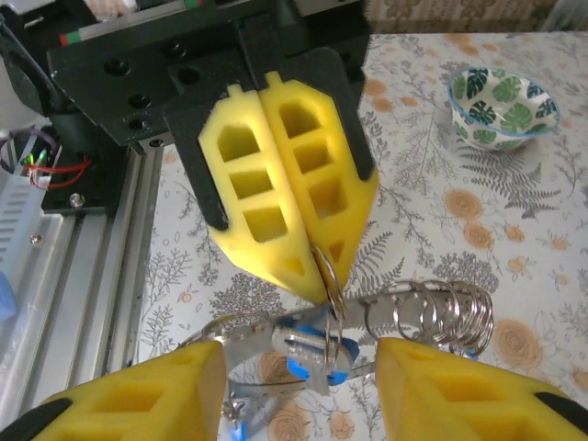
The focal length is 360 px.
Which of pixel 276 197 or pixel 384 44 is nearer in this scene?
pixel 276 197

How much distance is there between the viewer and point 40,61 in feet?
0.916

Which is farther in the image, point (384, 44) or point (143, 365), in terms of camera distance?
point (384, 44)

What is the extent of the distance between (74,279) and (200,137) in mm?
283

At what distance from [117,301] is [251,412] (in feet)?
0.484

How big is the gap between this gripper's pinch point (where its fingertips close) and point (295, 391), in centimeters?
19.0

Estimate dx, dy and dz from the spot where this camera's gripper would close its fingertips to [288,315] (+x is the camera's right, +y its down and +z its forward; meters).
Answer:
(-0.004, -0.006, 0.017)

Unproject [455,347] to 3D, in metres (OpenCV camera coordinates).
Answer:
(0.057, 0.046, 0.128)

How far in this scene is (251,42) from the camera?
99mm

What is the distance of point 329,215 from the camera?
109 mm

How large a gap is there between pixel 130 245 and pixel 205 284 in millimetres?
87

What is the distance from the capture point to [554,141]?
44.8 cm

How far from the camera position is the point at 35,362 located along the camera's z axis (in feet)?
0.888

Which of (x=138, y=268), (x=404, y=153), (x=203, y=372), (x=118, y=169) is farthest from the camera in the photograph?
(x=404, y=153)

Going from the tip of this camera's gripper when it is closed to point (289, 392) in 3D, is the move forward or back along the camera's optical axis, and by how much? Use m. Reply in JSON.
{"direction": "forward", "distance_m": 0.170}

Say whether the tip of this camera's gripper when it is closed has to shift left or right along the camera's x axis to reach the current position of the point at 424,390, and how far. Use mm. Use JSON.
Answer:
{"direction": "right", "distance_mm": 22}

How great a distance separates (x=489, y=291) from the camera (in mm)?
322

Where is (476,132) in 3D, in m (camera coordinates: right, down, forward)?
(0.197, -0.096, 0.391)

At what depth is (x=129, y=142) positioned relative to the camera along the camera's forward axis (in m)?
0.130

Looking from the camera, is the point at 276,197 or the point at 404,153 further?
the point at 404,153

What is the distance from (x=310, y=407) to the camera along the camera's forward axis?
262 mm

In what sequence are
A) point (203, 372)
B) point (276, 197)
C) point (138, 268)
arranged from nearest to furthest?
point (203, 372), point (276, 197), point (138, 268)

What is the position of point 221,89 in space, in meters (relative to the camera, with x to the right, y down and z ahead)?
(-0.021, -0.037, 0.101)

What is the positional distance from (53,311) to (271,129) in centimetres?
29.3

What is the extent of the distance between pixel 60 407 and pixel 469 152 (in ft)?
1.502

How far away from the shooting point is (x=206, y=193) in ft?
0.322

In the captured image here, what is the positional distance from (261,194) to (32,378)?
27.9cm
